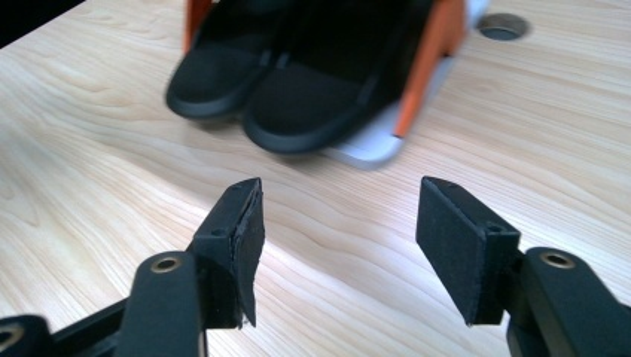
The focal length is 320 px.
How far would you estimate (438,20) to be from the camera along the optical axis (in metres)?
0.209

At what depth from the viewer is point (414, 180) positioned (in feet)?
0.766

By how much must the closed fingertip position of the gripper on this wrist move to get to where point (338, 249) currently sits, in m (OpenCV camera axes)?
(0.007, 0.040, 0.100)

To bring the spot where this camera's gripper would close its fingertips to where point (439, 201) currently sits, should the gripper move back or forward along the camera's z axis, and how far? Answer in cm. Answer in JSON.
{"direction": "back", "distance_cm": 2.4}

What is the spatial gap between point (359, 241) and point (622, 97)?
0.785ft

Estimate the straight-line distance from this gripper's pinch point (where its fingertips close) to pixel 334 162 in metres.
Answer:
0.141

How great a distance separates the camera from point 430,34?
21.3cm

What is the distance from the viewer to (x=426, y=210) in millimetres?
99

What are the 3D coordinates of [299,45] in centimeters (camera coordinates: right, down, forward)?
(-1.3, -11.3, 27.5)

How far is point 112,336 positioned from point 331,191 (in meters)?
0.183

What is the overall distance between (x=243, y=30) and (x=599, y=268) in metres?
0.314

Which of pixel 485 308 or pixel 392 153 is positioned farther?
pixel 392 153

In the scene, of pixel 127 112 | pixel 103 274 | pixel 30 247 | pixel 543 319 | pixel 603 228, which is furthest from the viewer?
pixel 127 112

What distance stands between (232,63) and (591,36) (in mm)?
327

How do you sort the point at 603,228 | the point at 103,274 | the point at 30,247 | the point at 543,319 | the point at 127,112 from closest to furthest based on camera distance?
the point at 543,319
the point at 603,228
the point at 103,274
the point at 30,247
the point at 127,112

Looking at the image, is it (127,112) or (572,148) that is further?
(127,112)

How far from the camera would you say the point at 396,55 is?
237 millimetres

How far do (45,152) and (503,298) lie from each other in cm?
37.9

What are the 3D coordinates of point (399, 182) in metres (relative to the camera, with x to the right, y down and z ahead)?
(0.061, 0.003, 0.235)

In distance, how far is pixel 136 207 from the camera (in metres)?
0.252

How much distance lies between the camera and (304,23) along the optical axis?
278 millimetres

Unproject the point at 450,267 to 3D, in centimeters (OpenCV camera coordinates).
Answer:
(3.6, 2.3, 8.5)

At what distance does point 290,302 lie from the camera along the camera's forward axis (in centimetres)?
19.6

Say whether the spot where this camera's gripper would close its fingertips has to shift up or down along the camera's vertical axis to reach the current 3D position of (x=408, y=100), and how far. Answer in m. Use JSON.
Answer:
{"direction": "up", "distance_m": 0.063}

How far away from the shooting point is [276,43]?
0.275 meters

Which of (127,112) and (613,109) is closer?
(613,109)

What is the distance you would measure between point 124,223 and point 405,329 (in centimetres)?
21.2
